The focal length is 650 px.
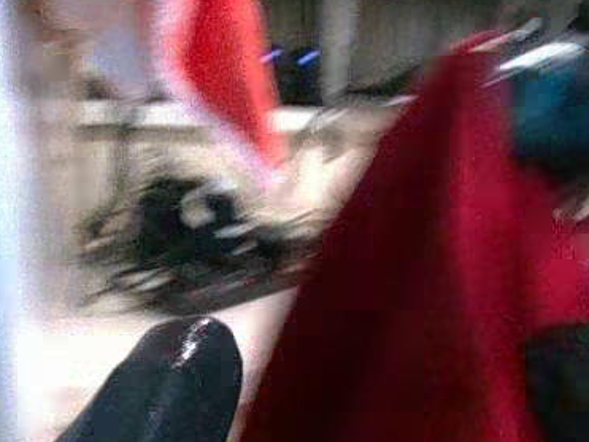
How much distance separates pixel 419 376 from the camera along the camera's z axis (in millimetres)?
109

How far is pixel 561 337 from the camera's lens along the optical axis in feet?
0.297

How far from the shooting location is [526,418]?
0.320ft

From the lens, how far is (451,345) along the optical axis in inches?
4.25

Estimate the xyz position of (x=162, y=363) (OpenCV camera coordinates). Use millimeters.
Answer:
(-16, 17, 78)

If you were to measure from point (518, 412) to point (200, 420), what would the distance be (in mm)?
52

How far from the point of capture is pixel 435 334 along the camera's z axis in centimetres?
11.0

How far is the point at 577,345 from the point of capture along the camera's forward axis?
8.5 cm

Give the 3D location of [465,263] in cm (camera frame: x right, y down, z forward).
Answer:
(3.0, 0.7, 11.2)

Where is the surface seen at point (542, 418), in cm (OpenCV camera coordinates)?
(3.5, 2.8, 8.8)

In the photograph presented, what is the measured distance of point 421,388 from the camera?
10.8cm

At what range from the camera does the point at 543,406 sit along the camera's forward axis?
8.8 cm

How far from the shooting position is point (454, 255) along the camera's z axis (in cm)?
11.4
